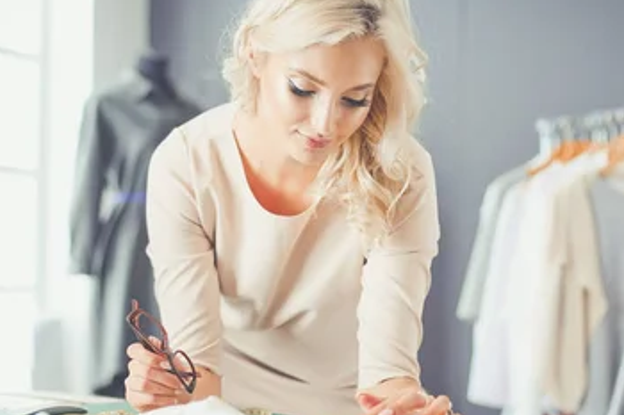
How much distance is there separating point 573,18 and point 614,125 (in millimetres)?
302

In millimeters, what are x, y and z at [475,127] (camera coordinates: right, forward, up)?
(430, 2708, 211)

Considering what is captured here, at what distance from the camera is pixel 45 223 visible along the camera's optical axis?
9.66ft

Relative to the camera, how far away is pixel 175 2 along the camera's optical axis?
2965mm

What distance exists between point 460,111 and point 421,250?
128 centimetres

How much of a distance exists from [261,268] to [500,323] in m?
1.08

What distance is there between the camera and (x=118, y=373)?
2.66 m

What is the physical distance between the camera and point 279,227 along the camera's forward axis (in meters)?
1.54

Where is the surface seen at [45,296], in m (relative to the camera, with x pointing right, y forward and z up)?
(-0.75, 2.91, -0.25)

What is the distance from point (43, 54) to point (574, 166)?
1.53 meters

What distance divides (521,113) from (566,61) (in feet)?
0.56

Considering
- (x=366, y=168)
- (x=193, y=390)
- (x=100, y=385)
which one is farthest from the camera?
(x=100, y=385)

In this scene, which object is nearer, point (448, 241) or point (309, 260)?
point (309, 260)

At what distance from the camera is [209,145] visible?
155 cm

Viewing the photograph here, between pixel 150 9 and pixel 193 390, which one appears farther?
pixel 150 9

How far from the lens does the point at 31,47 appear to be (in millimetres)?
2933

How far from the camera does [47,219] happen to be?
294 centimetres

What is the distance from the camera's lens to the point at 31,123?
2.92 m

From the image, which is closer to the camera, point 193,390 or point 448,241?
point 193,390

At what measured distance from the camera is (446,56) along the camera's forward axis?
2.74 m

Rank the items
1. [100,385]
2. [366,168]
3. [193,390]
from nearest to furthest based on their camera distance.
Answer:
1. [193,390]
2. [366,168]
3. [100,385]

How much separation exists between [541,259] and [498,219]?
24 cm

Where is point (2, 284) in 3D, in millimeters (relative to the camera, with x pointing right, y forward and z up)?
(-836, 2804, -208)
